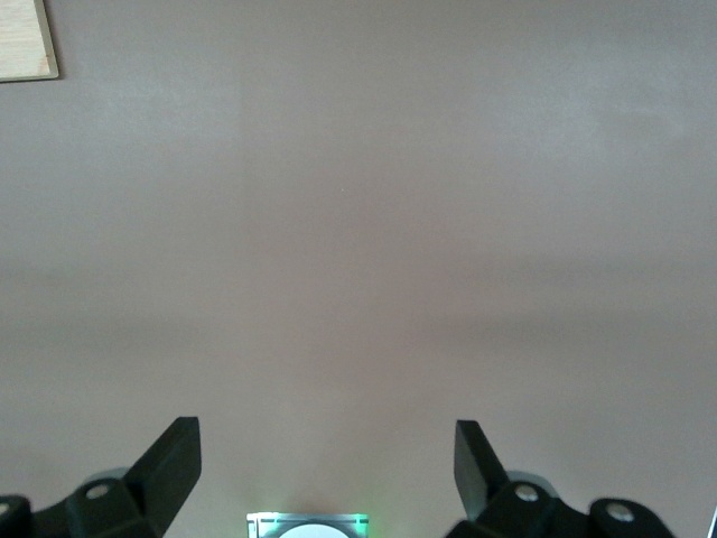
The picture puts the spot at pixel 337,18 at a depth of 52.0 cm.
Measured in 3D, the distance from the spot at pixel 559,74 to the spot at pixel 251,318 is 51.7 cm.
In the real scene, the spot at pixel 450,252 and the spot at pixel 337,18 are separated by 32.7 cm, point to point.
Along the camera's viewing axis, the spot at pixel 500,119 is 55.2 cm out.
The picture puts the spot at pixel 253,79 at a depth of 53.6 cm.
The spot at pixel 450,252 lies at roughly 59.4 cm from the camera.
